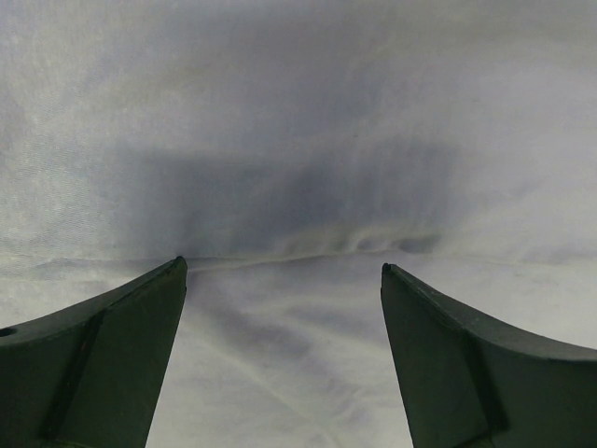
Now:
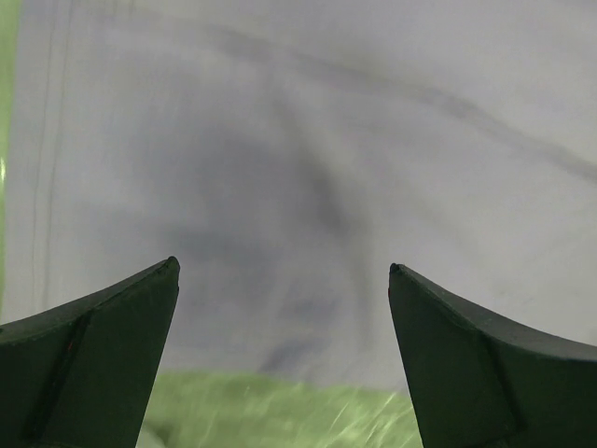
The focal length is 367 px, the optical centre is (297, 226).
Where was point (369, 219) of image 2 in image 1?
[326, 380]
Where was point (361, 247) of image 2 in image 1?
[323, 403]
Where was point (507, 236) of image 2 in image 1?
hidden
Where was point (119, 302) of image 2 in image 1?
on the gripper
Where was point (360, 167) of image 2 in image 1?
[297, 340]
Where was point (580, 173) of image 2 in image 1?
out of view
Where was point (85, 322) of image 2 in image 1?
on the gripper
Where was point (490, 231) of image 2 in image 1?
hidden
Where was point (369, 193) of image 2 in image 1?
[318, 359]
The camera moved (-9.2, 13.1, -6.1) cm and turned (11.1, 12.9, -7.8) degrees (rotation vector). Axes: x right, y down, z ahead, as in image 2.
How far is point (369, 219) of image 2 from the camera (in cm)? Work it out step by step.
Match in image 1: (326, 380)
Lens distortion: small
Without the rotation = (326, 380) rotated by (-11.1, -12.9, 7.8) degrees = (212, 472)
Disparity in y = 472 − 219 = 253 px
Pixels from centre = 472 − 226 = 246 px
Depth = (focal length × move down − pixels from centre × move ahead) / disparity = (367 × 13.1 − 246 × (-6.1)) / 253 = (4807.7 − (-1500.6)) / 253 = 6308.3 / 253 = 24.9 cm
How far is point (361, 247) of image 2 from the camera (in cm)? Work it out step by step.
Match in image 1: (323, 403)
Lens distortion: small
Without the rotation = (323, 403) rotated by (-11.1, -12.9, 7.8) degrees = (204, 502)
Disparity in y = 502 − 247 = 255 px
Pixels from centre = 502 − 226 = 276 px
Depth = (focal length × move down − pixels from centre × move ahead) / disparity = (367 × 13.1 − 276 × (-6.1)) / 255 = (4807.7 − (-1683.6)) / 255 = 6491.3 / 255 = 25.5 cm
